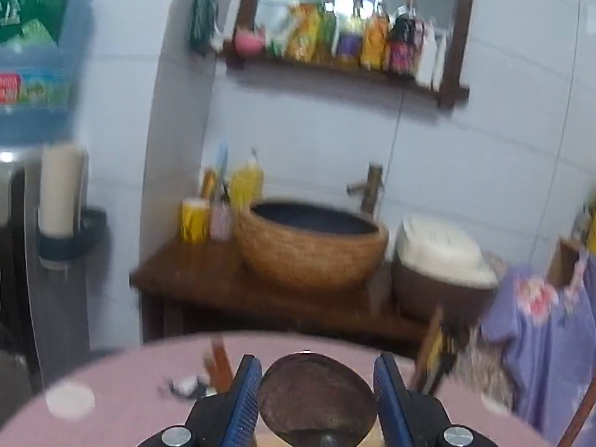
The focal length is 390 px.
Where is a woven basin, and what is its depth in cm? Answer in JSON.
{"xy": [305, 247], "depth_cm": 81.1}
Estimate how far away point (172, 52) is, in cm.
75.6
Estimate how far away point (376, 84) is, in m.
1.087
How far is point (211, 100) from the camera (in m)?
1.111
